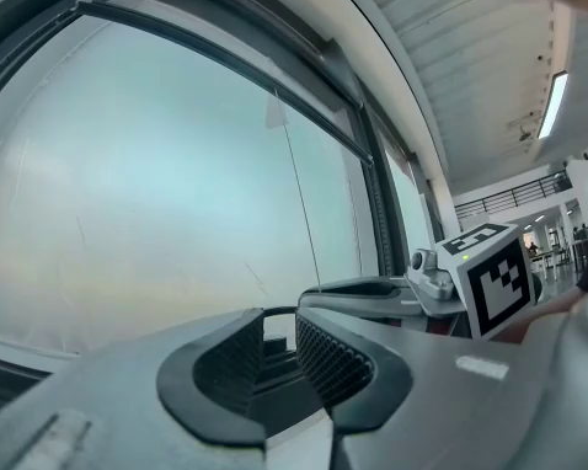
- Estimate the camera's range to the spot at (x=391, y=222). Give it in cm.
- Depth: 51.6 cm.
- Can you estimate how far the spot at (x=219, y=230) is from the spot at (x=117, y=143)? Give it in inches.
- That's roughly 7.3 in.
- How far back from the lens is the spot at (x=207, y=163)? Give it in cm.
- The spot at (x=207, y=163) sits about 24.9 cm away.
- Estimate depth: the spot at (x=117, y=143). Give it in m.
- Roughly 0.158 m.
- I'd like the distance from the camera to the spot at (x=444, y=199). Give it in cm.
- Roughly 237.5 cm.
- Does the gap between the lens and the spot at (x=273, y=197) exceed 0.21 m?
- Yes.
